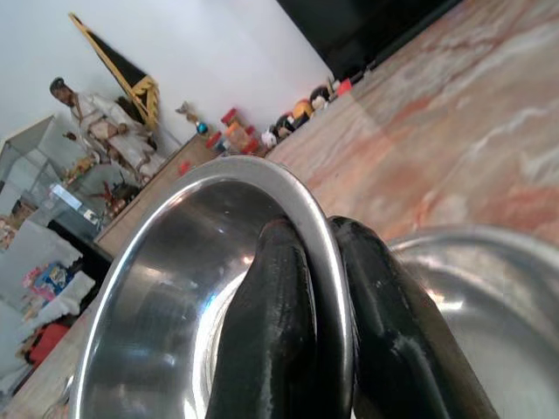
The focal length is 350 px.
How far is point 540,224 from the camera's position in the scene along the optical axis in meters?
0.205

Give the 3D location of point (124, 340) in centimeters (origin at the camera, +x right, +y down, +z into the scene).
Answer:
(-6.3, 5.6, 14.6)

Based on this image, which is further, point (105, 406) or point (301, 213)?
point (105, 406)

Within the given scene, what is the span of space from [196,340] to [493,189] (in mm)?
226

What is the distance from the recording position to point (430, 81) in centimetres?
49.2

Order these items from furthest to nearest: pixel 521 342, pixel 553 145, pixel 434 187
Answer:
pixel 434 187, pixel 553 145, pixel 521 342

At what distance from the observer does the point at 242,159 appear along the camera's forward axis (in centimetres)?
11.5

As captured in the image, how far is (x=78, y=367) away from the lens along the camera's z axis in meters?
0.138

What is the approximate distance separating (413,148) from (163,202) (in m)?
0.317

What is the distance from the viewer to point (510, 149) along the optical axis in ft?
0.890

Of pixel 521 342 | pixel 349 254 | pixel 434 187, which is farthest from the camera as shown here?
pixel 434 187

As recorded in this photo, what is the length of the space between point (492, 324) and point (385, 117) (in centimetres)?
40.9

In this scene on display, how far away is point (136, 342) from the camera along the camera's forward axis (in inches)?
5.83

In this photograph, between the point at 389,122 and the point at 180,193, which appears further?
the point at 389,122

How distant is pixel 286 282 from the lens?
0.065 meters

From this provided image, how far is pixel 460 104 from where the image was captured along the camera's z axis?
0.382 m

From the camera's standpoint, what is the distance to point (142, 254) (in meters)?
0.149

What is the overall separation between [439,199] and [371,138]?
229 mm

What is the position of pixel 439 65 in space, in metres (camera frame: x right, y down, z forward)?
(0.235, -0.204, 0.509)

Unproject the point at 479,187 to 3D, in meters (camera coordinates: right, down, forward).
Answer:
(0.153, -0.015, 0.265)

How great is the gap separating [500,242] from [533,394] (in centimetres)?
6.3

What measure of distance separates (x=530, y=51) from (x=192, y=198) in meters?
0.397

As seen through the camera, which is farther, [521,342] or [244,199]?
[521,342]
